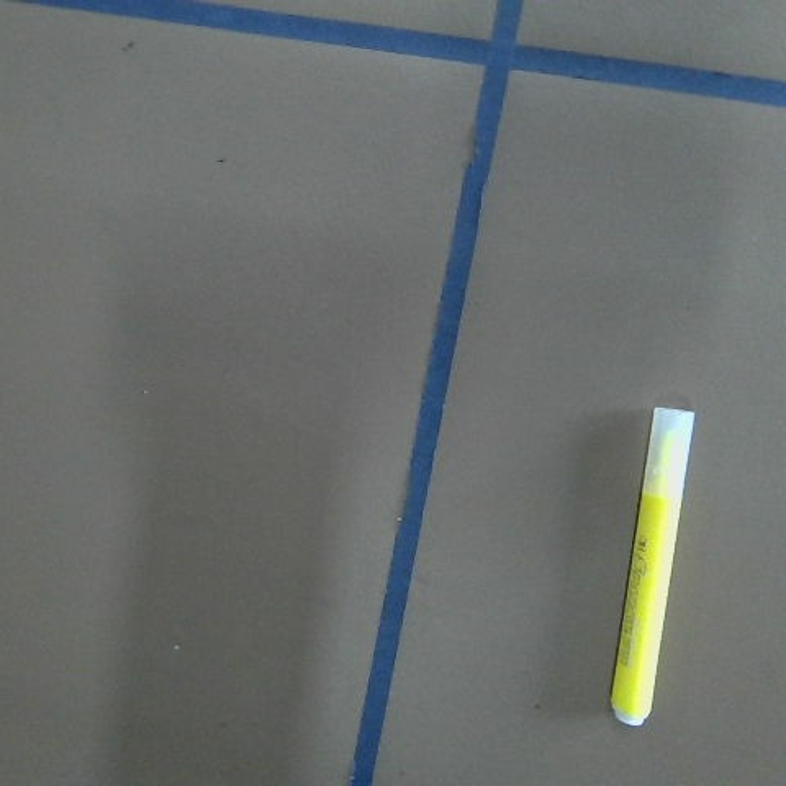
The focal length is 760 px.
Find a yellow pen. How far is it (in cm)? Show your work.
Location: (672, 424)
Opposite edges: (628, 724), (674, 410)
Apparent size = sqrt((674 - 628)**2 + (724 - 410)**2) = 317 px
Actual size ~ 13.4 cm
Depth = focal length * actual size / apparent size = 760 * 13.4 / 317 = 32.1 cm
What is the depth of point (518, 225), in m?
0.318
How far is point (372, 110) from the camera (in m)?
0.321
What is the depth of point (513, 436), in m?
0.324
